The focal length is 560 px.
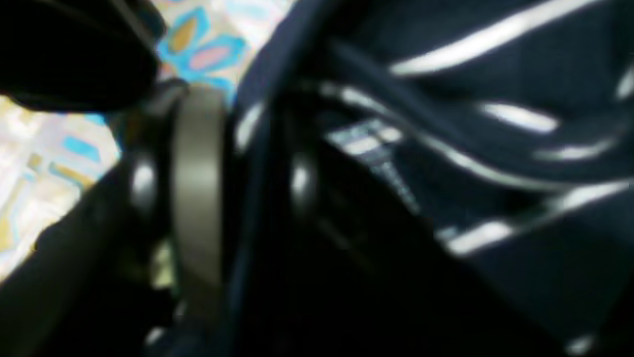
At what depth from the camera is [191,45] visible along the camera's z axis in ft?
0.729

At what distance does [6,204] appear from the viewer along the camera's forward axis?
0.224 metres

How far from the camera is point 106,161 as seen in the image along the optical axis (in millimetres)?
218

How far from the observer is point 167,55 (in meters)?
0.223

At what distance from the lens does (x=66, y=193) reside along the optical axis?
0.717 ft

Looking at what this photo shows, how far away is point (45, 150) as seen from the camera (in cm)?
22.5
